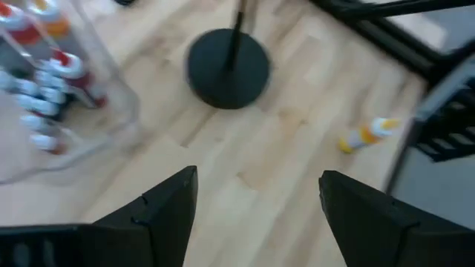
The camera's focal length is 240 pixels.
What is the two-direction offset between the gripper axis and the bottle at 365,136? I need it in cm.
Right 19cm / down 7cm.
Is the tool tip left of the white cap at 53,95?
Nope.
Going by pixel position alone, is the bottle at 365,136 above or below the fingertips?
Above.
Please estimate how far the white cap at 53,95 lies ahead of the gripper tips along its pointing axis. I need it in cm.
Roughly 23cm.
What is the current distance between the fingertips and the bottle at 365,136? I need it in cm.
Roughly 32cm.
